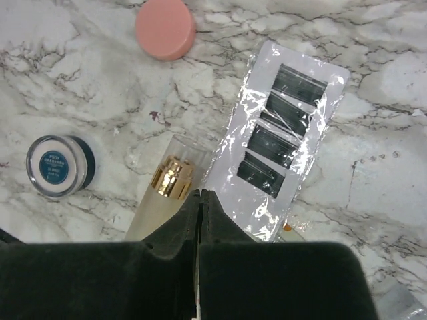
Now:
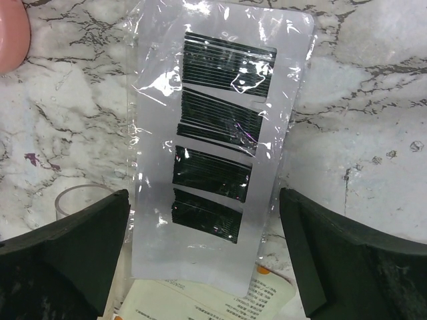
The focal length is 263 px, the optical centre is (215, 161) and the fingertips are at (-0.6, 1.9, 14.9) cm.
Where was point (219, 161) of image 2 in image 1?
[279, 139]
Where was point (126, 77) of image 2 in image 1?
[237, 79]
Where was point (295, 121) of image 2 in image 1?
[329, 125]
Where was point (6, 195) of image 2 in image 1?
[121, 136]
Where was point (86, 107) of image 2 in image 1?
[206, 90]
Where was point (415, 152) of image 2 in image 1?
[395, 157]
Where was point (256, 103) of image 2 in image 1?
[309, 109]
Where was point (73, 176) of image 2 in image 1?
[177, 132]
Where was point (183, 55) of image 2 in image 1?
[276, 75]
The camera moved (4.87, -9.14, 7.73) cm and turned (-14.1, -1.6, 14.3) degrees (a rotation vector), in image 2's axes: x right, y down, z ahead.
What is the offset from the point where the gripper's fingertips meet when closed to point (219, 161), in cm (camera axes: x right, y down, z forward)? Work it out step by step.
Same point in image 1: (279, 139)
Lens distortion: small
Corrected for the turn = (279, 139) rotated by (14.1, 1.6, -14.3) degrees = (275, 54)
Shift in y = 54 − 161 = -107 px
Pixels from centre = 54 − 161 = -107 px
Depth = (focal length × move down − pixels from centre × move ahead) ÷ shift = (263 × (-9.14) − (-107) × 7.73) ÷ (-107) = (-2403.82 − (-827.11)) ÷ (-107) = -1576.71 ÷ (-107) = 14.7 cm
Right of the camera = (x − centre x) × depth ÷ focal length = (219 − 215) × 14.7 ÷ 263 = 0.2 cm
Down from the camera = (y − centre y) × depth ÷ focal length = (161 − 161) × 14.7 ÷ 263 = 0.0 cm
Offset = (right, down, depth) − fingertips = (0.2, 0.0, 14.7) − (-0.6, 1.9, 14.9) = (0.8, -1.9, -0.2) cm
Between the fingers? maybe
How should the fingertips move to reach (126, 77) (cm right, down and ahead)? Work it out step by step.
Same point in image 1: (237, 79)
Lens distortion: small
Corrected for the turn = (237, 79) rotated by (14.1, 1.6, -14.3) degrees = (215, -4)
Shift in x = 215 − 126 = 89 px
Pixels from centre = 215 − 215 = 0 px
Depth = (focal length × move right − pixels from centre × move ahead) ÷ shift = (263 × 4.87 − 0 × 7.73) ÷ 89 = (1280.81 − 0) ÷ 89 = 1280.81 ÷ 89 = 14.4 cm
Right of the camera = (x − centre x) × depth ÷ focal length = (126 − 215) × 14.4 ÷ 263 = -4.9 cm
Down from the camera = (y − centre y) × depth ÷ focal length = (77 − 161) × 14.4 ÷ 263 = -4.6 cm
Offset = (right, down, depth) − fingertips = (-4.9, -4.6, 14.4) − (-0.6, 1.9, 14.9) = (-4.3, -6.5, -0.5) cm
Between the fingers? no
